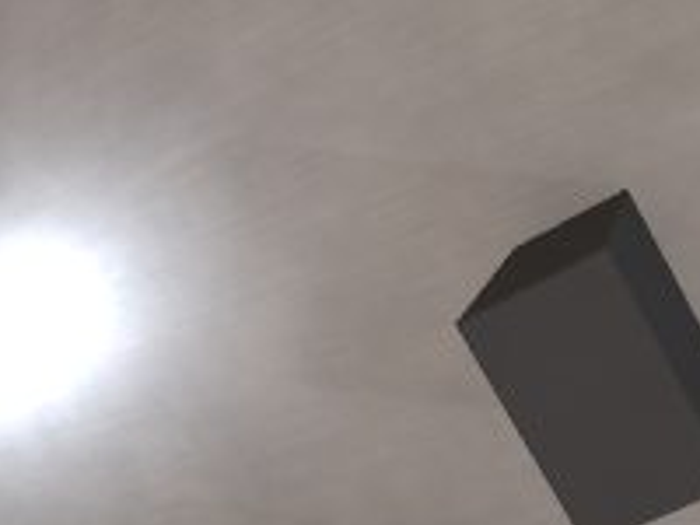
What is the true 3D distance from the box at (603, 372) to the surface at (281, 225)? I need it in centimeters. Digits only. 14.9
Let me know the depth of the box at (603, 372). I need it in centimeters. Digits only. 23.0
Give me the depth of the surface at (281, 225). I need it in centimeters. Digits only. 34.6
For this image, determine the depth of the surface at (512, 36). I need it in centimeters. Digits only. 30.5
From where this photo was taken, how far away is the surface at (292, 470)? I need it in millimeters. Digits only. 369
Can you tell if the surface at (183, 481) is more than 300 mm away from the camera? Yes.
